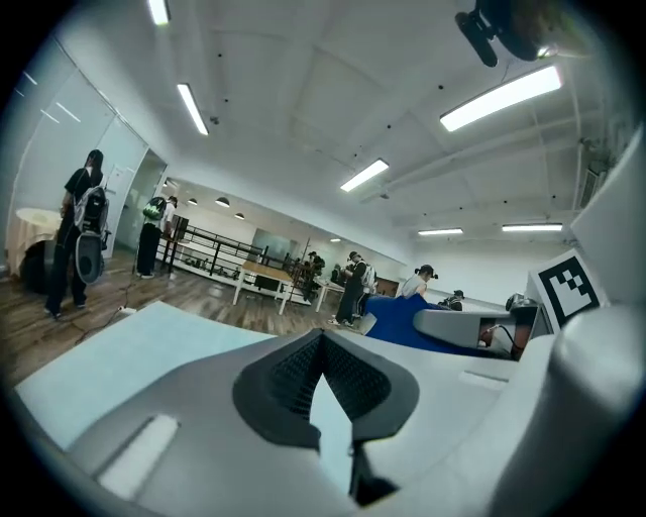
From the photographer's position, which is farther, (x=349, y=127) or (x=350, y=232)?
(x=350, y=232)

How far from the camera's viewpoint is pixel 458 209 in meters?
2.828

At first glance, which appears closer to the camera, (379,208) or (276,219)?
(379,208)

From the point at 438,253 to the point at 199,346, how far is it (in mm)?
5936

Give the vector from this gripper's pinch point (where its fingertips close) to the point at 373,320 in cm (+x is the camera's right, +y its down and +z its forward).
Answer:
(6.1, 3.3, 8.0)

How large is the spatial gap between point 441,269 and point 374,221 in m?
2.700

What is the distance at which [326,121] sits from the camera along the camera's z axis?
7.351ft

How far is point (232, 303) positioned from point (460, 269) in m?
5.941

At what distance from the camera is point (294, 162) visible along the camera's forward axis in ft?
11.977

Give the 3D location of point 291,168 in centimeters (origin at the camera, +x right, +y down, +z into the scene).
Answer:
(-82.9, -233.1, 365.3)

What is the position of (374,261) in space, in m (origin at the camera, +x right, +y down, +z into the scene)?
(2.331, 0.215, 6.571)

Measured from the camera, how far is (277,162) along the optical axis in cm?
350.2

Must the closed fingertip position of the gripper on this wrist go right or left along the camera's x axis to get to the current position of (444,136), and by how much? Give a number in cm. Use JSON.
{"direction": "right", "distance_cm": 186.7}

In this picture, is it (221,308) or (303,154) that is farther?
(303,154)

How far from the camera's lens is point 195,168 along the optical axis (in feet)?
9.264

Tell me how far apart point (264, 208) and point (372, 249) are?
11.359 feet

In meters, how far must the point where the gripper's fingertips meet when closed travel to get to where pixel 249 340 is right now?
0.747

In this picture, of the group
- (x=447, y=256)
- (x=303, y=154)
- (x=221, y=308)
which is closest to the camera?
(x=221, y=308)

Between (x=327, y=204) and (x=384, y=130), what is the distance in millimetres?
2378

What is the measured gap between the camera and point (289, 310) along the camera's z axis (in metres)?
3.201

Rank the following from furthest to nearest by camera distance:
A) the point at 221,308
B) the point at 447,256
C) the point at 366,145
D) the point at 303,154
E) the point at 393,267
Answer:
the point at 393,267 > the point at 447,256 > the point at 303,154 > the point at 366,145 > the point at 221,308

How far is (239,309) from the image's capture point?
7.787 ft

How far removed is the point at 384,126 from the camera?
77.46 inches

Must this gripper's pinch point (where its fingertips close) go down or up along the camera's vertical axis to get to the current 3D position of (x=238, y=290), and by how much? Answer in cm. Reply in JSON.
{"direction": "down", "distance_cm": 55.4}

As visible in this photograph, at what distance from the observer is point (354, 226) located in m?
4.512

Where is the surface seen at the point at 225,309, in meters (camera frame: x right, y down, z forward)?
(-1.581, 0.871, 2.164)

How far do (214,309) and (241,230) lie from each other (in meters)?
4.642
